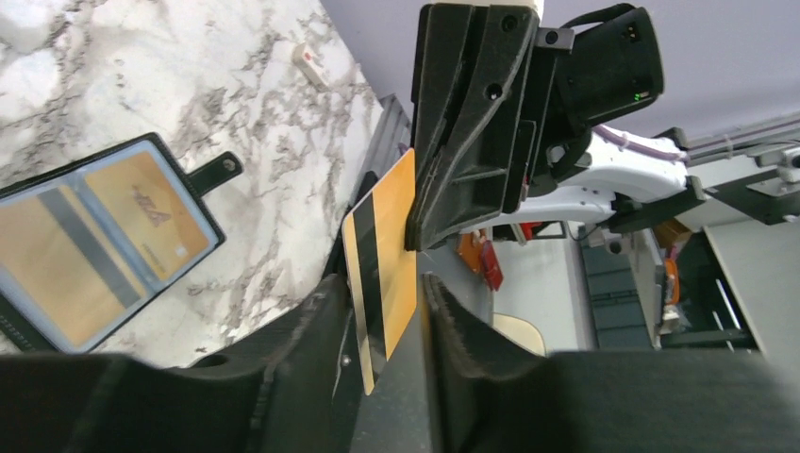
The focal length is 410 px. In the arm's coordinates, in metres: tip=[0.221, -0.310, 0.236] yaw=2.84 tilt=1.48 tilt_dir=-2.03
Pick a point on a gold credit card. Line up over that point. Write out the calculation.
Gold credit card: pixel (128, 184)
Where the gripper would land: (384, 283)
Offset right in the image ≈ -0.013 m
Offset up in the image ≈ 0.116 m
Image right, in the arm's axes = (cos(yaw), sin(yaw)) = (cos(2.84), sin(2.84)) = (-0.955, 0.297)
Image up, in the arm's axes = (-sin(yaw), cos(yaw)) = (-0.297, -0.955)
Move = offset right × image right + offset up × image up = -0.013 × (-0.955, 0.297) + 0.116 × (-0.297, -0.955) = (-0.022, -0.115) m
New position = tip + move = (0.221, -0.310) + (-0.022, -0.115) = (0.199, -0.425) m
Length of the move = √((-0.022)² + (-0.115)²) = 0.117 m
Lined up before the move (within 0.02 m)? 0.117 ≥ 0.02, so no
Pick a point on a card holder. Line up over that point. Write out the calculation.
Card holder: pixel (109, 228)
Where the gripper would land: (384, 283)
Offset right in the image ≈ -0.014 m
Offset up in the image ≈ 0.081 m
Image right, in the arm's axes = (cos(yaw), sin(yaw)) = (cos(2.84), sin(2.84)) = (-0.955, 0.297)
Image up, in the arm's axes = (-sin(yaw), cos(yaw)) = (-0.297, -0.955)
Move = offset right × image right + offset up × image up = -0.014 × (-0.955, 0.297) + 0.081 × (-0.297, -0.955) = (-0.011, -0.082) m
New position = tip + move = (0.221, -0.310) + (-0.011, -0.082) = (0.210, -0.392) m
Length of the move = √((-0.011)² + (-0.082)²) = 0.083 m
Lined up before the move (within 0.02 m)? 0.083 ≥ 0.02, so no
